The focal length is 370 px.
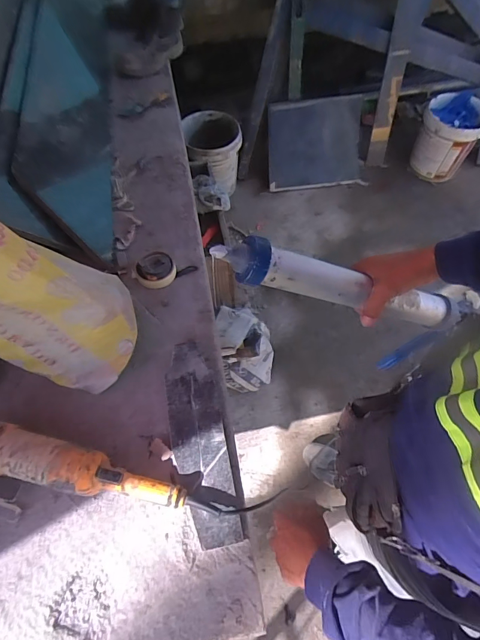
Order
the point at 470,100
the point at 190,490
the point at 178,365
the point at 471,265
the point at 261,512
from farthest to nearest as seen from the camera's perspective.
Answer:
the point at 470,100 > the point at 261,512 > the point at 178,365 > the point at 190,490 > the point at 471,265

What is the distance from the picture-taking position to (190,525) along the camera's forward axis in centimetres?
55.1

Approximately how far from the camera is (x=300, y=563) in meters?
0.483

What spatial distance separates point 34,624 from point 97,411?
0.289 metres

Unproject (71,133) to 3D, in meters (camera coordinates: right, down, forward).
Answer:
(-0.424, -0.470, 0.939)

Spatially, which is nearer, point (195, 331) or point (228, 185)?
point (195, 331)

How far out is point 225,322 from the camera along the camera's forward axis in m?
1.169

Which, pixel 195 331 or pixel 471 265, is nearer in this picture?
pixel 471 265

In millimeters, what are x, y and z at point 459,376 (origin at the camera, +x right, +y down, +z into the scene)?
(199, 51, 338)

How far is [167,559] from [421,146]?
2040 mm

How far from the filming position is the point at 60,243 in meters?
0.780

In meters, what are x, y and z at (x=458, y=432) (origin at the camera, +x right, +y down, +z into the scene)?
(0.184, 0.095, 0.315)

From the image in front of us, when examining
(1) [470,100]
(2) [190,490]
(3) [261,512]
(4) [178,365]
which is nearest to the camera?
(2) [190,490]

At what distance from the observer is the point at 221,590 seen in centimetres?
51.0

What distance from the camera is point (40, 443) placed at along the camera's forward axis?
1.807 feet

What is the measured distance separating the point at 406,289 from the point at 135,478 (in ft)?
1.563

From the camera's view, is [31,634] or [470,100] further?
[470,100]

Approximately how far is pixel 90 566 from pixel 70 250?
575mm

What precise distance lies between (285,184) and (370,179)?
1.480 ft

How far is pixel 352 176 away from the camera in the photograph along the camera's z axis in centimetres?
231.6

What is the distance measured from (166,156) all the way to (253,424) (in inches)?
36.62

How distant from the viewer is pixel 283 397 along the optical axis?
1416 millimetres

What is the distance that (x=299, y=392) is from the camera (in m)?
1.427
